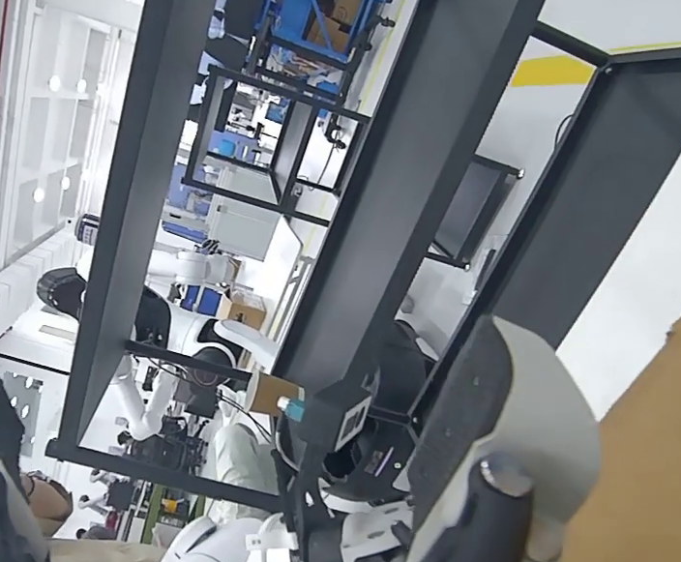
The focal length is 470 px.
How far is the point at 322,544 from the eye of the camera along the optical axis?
12.15 inches

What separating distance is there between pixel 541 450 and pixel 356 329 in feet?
1.749

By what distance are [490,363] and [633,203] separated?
760 millimetres

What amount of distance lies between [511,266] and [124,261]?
0.696m

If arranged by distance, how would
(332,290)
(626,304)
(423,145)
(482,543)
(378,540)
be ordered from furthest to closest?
1. (332,290)
2. (423,145)
3. (626,304)
4. (378,540)
5. (482,543)

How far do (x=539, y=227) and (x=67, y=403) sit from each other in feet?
2.696

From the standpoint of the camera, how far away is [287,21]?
111.62 inches

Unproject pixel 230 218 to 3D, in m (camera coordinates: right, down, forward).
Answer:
(-0.518, -0.257, 2.117)

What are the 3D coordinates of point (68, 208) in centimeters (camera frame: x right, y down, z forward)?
(-337.9, -84.5, 527.2)

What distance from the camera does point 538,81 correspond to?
1.723 meters

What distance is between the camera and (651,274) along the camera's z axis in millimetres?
398

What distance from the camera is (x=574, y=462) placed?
8.3 centimetres

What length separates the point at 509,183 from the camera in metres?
1.622

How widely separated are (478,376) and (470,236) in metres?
1.622

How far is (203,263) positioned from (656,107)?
1157 mm

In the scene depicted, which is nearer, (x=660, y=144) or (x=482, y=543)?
(x=482, y=543)

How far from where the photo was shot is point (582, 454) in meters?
0.084

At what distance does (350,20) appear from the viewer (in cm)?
292.3

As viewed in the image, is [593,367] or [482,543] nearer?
[482,543]

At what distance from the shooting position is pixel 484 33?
527 millimetres

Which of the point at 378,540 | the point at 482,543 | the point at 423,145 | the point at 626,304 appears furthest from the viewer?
the point at 423,145

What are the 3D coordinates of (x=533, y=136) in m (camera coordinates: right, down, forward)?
(0.613, -0.448, 1.645)

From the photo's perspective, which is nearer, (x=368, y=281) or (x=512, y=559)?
(x=512, y=559)
